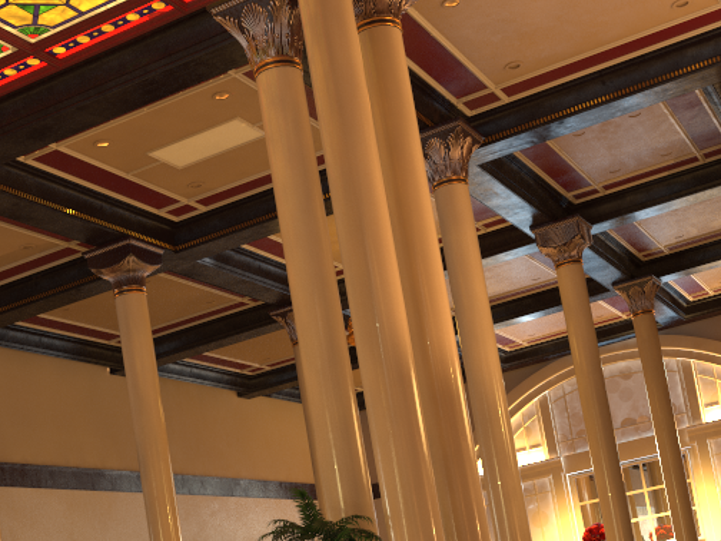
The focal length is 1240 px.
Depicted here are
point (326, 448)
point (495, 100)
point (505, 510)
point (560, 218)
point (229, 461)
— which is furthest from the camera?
point (229, 461)

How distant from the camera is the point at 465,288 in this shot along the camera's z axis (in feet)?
40.2

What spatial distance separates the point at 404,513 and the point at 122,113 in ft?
17.0

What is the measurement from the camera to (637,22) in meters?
11.9

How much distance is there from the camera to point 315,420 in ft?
29.1

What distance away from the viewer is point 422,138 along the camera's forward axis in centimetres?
1264

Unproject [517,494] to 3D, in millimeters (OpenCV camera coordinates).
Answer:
(1531, 2123, 11688)

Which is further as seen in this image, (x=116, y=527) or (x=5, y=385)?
(x=116, y=527)

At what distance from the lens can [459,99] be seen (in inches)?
507

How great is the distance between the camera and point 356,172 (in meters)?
8.13

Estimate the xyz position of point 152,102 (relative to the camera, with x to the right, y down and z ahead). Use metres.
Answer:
(-1.78, -1.39, 11.07)

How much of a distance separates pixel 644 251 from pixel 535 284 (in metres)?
1.80

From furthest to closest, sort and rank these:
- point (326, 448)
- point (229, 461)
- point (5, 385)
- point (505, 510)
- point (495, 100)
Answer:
point (229, 461)
point (5, 385)
point (495, 100)
point (505, 510)
point (326, 448)

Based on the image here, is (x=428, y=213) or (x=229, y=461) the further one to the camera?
(x=229, y=461)

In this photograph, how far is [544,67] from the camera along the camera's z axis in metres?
12.5

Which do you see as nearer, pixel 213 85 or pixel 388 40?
pixel 388 40

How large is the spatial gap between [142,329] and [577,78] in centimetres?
534

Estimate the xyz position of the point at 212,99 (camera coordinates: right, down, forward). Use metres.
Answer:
(-1.37, -1.53, 11.93)

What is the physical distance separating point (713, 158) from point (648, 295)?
4280 mm

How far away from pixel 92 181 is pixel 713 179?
25.4 feet

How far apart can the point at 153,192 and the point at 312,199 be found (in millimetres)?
4898

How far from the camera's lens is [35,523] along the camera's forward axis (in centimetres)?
1714

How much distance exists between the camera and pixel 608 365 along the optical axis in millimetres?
24546
